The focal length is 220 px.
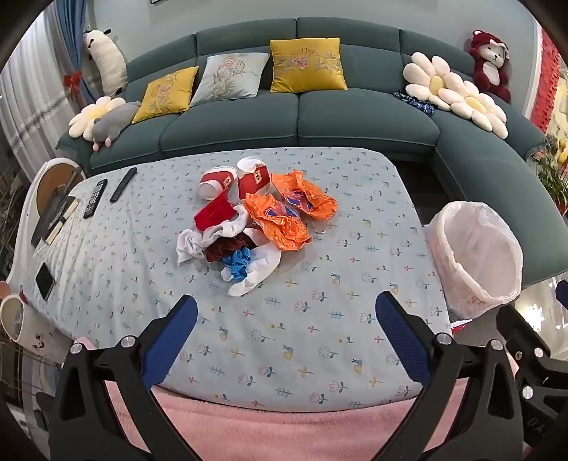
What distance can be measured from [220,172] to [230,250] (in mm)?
229

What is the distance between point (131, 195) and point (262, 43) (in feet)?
4.144

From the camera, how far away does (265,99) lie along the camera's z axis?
38.42 inches

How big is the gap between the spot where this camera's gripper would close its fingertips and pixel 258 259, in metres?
0.201

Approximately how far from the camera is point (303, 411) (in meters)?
0.214

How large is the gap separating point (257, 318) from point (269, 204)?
0.203 metres

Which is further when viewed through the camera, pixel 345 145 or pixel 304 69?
pixel 304 69

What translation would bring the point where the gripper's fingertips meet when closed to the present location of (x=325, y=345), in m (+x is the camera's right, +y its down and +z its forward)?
(0.056, 0.123, 0.136)

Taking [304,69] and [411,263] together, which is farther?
[304,69]

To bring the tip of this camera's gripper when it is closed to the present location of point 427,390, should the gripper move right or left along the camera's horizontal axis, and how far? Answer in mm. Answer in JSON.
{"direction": "right", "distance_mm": 44}

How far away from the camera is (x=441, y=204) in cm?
98.3

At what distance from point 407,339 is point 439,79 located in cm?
165.7

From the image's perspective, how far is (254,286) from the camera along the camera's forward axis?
0.326 metres

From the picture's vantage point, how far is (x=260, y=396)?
225mm

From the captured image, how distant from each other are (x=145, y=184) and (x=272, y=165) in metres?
0.379

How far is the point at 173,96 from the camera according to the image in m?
1.033

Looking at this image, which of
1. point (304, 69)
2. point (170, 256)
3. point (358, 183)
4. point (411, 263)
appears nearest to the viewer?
point (411, 263)

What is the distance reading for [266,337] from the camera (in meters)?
0.280

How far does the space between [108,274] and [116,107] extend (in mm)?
1471

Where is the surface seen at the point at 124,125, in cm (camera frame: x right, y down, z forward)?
(-103.5, -68.1, 101.1)

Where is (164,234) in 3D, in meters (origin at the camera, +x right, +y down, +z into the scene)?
(-0.252, 0.009, 0.412)

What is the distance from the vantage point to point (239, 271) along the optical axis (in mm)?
294

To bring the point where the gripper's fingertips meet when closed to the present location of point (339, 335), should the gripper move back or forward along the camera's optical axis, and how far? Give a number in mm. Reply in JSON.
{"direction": "forward", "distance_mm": 143}

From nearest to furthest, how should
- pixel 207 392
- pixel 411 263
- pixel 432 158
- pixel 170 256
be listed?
1. pixel 207 392
2. pixel 411 263
3. pixel 170 256
4. pixel 432 158

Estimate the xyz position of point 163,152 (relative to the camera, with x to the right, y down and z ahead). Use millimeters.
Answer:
(-630, -407, 960)

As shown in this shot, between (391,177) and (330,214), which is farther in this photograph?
(391,177)

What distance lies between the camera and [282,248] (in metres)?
0.320
